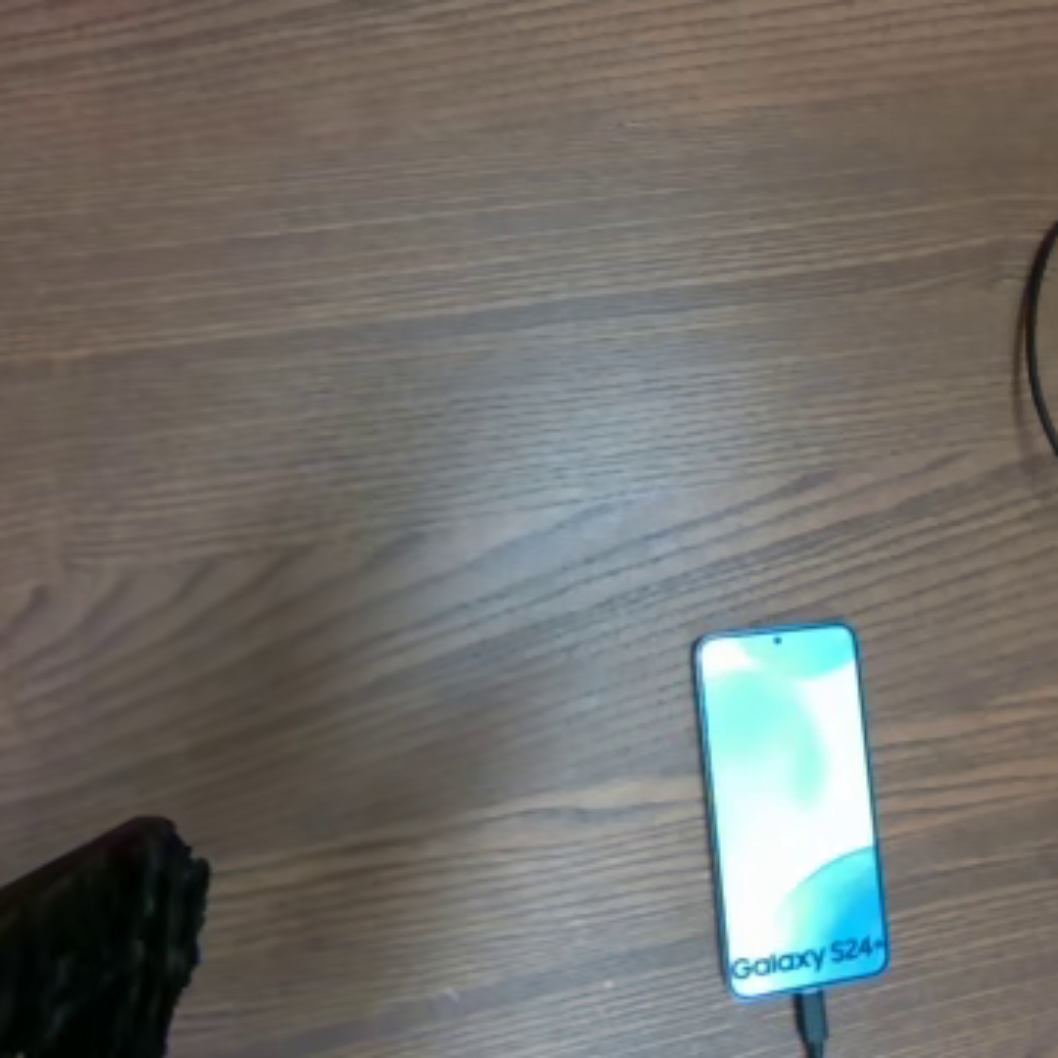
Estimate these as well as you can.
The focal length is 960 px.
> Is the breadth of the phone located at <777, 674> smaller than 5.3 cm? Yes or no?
no
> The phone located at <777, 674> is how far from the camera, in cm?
The depth is 42.4 cm.
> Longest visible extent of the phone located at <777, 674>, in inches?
6.2 in.
